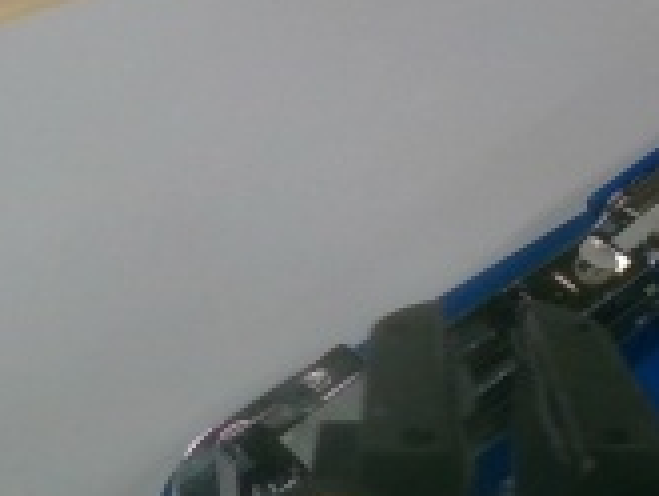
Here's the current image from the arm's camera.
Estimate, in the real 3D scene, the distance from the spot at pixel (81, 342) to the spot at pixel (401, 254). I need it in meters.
~0.076 meters
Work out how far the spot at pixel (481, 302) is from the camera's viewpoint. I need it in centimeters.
The spot at pixel (481, 302) sits about 15.9 centimeters away.
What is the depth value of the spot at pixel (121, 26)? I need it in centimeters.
About 28.6 centimeters.
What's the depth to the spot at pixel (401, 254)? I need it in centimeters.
It's 21.1 centimeters away.
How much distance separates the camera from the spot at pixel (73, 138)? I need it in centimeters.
The camera is 24.1 centimeters from the spot at pixel (73, 138).
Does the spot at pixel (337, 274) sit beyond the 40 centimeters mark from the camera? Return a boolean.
False
